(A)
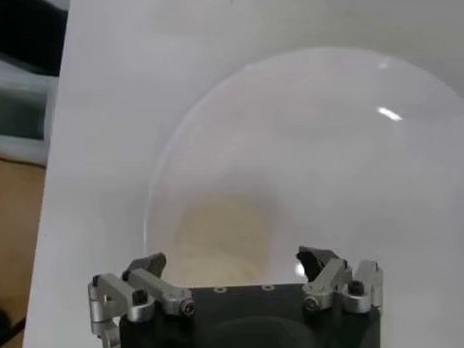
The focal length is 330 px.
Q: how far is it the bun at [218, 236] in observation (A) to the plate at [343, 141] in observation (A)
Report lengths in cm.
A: 14cm
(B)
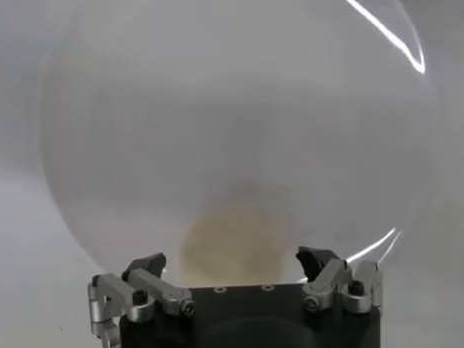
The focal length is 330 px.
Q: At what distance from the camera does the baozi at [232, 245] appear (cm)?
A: 27cm
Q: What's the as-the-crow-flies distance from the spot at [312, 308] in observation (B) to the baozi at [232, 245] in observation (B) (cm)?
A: 13cm
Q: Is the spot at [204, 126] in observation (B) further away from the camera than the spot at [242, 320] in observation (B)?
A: yes
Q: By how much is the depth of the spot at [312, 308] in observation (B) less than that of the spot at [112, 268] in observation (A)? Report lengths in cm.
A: 14cm
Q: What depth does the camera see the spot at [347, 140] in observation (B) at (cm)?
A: 29cm
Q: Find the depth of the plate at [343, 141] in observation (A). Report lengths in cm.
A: 30cm
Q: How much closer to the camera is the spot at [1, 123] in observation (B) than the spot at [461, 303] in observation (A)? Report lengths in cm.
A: 4cm
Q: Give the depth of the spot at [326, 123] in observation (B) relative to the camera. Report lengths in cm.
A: 28cm
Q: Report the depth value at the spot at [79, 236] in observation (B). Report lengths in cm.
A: 26cm
